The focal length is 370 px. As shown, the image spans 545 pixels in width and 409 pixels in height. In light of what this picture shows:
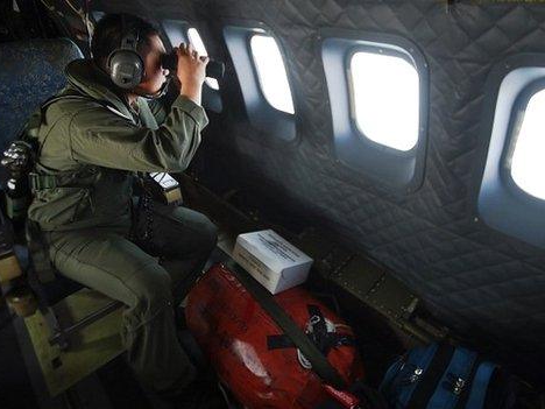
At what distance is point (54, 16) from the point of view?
4.55 m

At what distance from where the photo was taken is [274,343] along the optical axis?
89.7 inches

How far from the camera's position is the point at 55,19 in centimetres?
458

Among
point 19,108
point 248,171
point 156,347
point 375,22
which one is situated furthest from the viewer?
point 248,171

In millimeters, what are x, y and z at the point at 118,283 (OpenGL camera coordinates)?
(-876, -450, -2121)

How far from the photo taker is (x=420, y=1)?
1.59m

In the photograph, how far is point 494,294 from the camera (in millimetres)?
2216

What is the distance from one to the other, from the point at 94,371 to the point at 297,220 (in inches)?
81.5

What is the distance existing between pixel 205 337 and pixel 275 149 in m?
1.68

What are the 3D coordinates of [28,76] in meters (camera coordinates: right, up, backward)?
(-1.79, 0.94, -2.75)

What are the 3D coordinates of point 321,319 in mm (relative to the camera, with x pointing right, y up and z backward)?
(324, -753, -2429)

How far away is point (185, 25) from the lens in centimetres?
329

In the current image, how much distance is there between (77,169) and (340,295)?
78.5 inches

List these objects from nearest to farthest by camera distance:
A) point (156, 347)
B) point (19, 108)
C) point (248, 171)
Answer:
point (156, 347)
point (19, 108)
point (248, 171)

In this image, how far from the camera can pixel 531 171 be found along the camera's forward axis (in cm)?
192

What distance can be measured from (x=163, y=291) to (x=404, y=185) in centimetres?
161

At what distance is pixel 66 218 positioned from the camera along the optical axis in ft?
7.20

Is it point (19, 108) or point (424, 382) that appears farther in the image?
point (19, 108)

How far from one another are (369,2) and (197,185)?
9.18 feet

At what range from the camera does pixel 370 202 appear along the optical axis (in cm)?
268

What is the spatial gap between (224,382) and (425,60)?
2192 millimetres

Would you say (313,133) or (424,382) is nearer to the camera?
(424,382)
